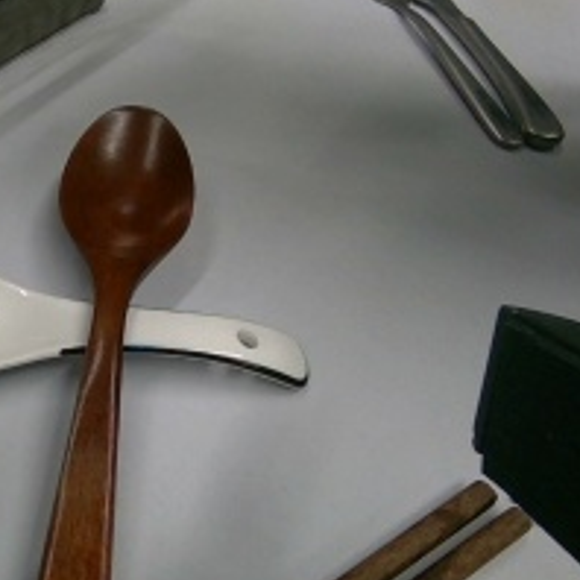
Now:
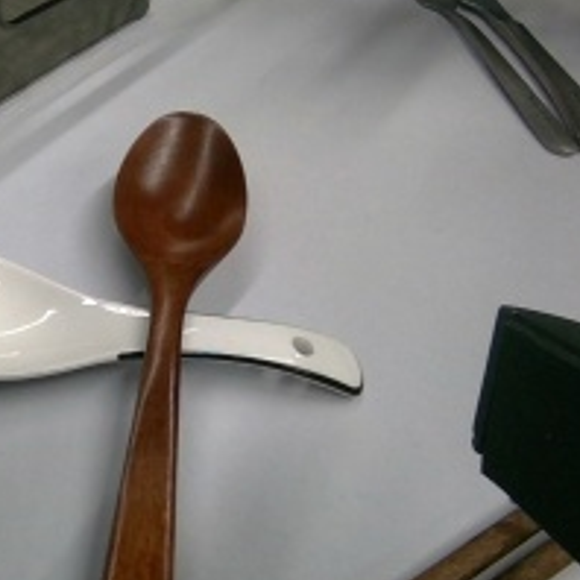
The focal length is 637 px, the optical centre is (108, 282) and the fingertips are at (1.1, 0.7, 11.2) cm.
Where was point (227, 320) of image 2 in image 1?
[173, 314]
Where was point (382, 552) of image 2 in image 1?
[323, 542]
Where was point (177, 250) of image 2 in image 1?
[122, 244]
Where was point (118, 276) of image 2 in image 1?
[63, 271]
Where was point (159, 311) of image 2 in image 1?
[102, 306]
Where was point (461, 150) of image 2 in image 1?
[411, 144]
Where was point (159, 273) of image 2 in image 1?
[103, 268]
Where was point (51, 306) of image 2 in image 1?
out of view
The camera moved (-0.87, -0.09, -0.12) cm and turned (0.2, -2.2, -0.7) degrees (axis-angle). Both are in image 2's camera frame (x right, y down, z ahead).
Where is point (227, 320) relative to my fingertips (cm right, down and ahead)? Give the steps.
In image 1: (173, 314)
Lens distortion: small
Without the rotation = (173, 314) rotated by (-0.2, 2.2, 0.7) degrees = (197, 317)
Parallax in x = 197 − 227 = -30 px
Pixels from centre = 197 − 108 = 89 px
Depth = (focal length × move right − pixels from centre × move ahead) / parallax = (637 × (-0.87) − 89 × (-0.12)) / (-30) = (-554.19 − (-10.68)) / (-30) = -543.51 / (-30) = 18.1 cm
Right of the camera = (x − centre x) × depth / focal length = (227 − 108) × 18.1 / 637 = 3.4 cm
Down from the camera = (y − centre y) × depth / focal length = (320 − 282) × 18.1 / 637 = 1.1 cm
Offset = (right, down, depth) − fingertips = (3.4, 1.1, 18.1) − (1.1, 0.7, 11.2) = (2.3, 0.4, 6.9) cm
Between the fingers? no
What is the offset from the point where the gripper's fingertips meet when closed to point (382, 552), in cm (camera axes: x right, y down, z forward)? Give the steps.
In image 1: (323, 542)
Lens distortion: small
Without the rotation = (323, 542) rotated by (-0.2, 2.2, 0.7) degrees = (348, 551)
Parallax in x = 348 − 382 = -34 px
Pixels from centre = 348 − 108 = 240 px
Depth = (focal length × move right − pixels from centre × move ahead) / parallax = (637 × (-0.87) − 240 × (-0.12)) / (-34) = (-554.19 − (-28.8)) / (-34) = -525.39 / (-34) = 15.5 cm
Right of the camera = (x − centre x) × depth / focal length = (382 − 108) × 15.5 / 637 = 6.7 cm
Down from the camera = (y − centre y) × depth / focal length = (552 − 282) × 15.5 / 637 = 6.6 cm
Offset = (right, down, depth) − fingertips = (6.7, 6.6, 15.5) − (1.1, 0.7, 11.2) = (5.6, 5.9, 4.3) cm
Between the fingers? no
